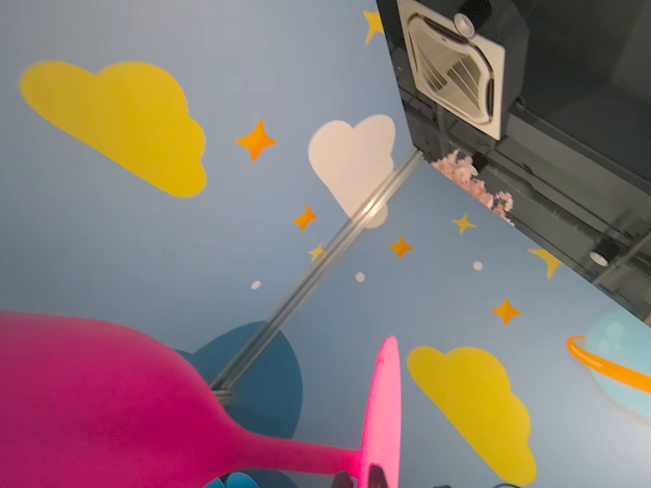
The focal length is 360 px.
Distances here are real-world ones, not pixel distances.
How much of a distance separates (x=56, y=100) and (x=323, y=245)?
645 mm

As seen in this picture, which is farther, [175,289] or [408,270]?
[408,270]

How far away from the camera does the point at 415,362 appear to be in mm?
853

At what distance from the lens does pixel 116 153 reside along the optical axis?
508mm

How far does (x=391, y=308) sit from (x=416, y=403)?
0.222 meters

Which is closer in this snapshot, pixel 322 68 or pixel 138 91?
pixel 138 91

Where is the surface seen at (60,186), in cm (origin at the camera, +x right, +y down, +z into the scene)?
(-32.4, -6.4, 48.7)

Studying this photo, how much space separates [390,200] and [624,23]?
254.6 cm

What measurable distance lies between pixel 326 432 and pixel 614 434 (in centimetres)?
64.0

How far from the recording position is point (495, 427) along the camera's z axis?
29.41 inches

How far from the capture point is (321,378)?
937 mm

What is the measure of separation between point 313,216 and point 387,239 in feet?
0.724

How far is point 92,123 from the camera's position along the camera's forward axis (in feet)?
1.539

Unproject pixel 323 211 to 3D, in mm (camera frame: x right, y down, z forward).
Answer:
(0, -67, 893)

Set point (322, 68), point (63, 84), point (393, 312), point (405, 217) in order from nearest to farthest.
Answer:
point (63, 84) < point (322, 68) < point (393, 312) < point (405, 217)

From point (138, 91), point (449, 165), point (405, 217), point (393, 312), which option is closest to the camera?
point (138, 91)

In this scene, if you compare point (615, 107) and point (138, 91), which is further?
point (615, 107)

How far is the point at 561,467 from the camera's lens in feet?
2.227

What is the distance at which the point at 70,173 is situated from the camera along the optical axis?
0.487 meters

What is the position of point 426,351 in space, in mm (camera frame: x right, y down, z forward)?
(252, 250, 849)

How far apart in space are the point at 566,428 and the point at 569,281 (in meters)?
0.297

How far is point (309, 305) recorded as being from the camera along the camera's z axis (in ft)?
3.310

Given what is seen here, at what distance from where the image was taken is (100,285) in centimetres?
60.9
